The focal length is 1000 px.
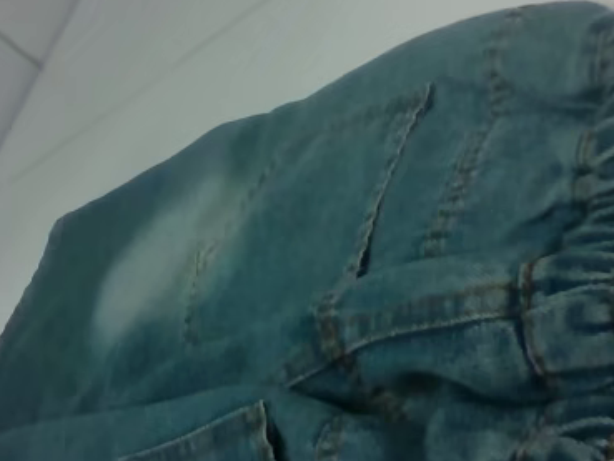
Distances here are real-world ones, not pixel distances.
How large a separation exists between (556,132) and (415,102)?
3.59 inches

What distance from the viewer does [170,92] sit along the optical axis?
696 millimetres

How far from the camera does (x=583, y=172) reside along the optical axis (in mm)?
317

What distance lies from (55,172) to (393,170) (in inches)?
18.81

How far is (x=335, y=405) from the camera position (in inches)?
13.14

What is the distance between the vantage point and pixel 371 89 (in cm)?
45.5

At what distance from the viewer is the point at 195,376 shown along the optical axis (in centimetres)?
42.4

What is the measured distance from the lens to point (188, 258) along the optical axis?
0.507 m

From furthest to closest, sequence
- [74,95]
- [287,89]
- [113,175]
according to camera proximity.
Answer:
[74,95] → [113,175] → [287,89]

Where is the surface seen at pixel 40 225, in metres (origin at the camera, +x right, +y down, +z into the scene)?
(-0.204, -0.004, 0.762)

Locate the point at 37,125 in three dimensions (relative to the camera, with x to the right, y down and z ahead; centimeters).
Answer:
(-26.3, -10.3, 97.4)

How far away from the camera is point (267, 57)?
59.1 centimetres

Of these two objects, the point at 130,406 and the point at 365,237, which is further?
the point at 130,406

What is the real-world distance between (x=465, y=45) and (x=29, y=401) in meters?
0.319

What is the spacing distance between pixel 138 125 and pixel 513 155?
0.412 m

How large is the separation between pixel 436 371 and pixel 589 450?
0.186ft

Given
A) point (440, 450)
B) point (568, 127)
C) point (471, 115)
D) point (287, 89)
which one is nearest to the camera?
point (440, 450)

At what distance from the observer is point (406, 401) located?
12.06 inches

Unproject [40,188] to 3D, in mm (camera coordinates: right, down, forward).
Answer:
(-221, -35, 826)

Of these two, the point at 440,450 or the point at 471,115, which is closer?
the point at 440,450

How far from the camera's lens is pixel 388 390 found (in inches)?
12.34

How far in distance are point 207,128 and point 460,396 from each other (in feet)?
1.119

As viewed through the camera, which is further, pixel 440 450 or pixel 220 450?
pixel 220 450
